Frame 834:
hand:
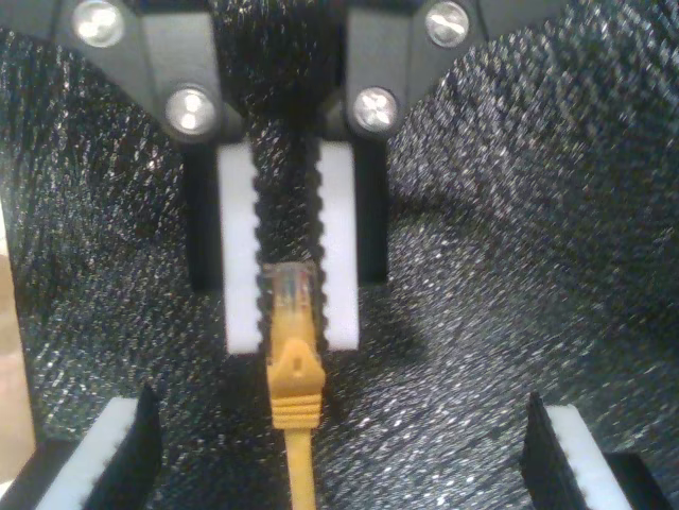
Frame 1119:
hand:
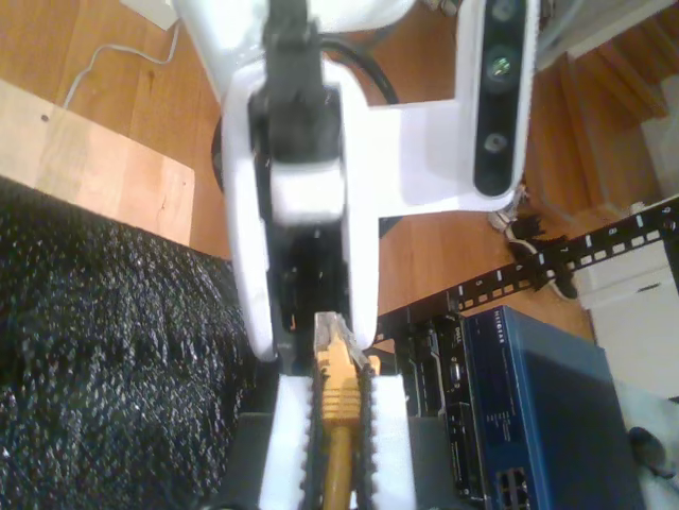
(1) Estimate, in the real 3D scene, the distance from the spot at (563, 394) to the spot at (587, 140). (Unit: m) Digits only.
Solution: 2.906
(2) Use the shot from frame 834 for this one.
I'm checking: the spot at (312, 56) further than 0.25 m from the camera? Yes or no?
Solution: Yes.
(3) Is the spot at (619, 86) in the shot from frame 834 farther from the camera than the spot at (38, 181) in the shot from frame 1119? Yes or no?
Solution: No.
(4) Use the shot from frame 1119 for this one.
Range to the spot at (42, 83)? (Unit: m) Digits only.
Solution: 1.526
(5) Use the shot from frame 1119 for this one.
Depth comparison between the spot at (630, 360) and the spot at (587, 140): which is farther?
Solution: spot at (587, 140)
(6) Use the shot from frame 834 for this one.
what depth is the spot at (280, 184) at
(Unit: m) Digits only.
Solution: 0.403
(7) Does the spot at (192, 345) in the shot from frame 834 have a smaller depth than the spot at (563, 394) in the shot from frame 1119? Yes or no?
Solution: Yes.
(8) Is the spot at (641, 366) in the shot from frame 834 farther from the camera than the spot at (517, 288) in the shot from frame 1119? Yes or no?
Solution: No.
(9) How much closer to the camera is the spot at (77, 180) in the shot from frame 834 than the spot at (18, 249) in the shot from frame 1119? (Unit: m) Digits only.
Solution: 0.098
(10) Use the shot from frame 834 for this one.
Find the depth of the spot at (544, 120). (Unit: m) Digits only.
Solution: 0.403
